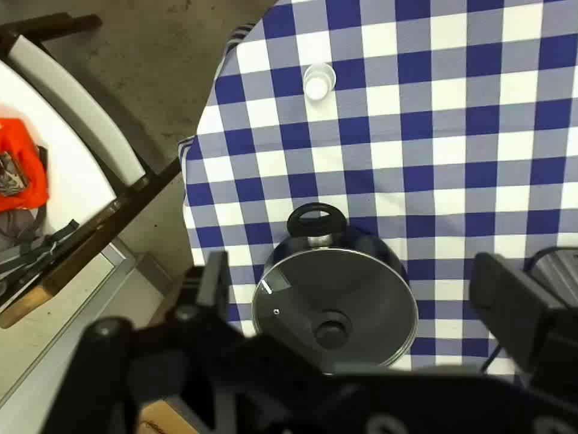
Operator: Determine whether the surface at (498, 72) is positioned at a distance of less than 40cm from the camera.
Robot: No.
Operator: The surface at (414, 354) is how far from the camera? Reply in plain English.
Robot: The range from the camera to the surface at (414, 354) is 84.8cm.
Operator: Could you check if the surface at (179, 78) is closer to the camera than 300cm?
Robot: Yes.
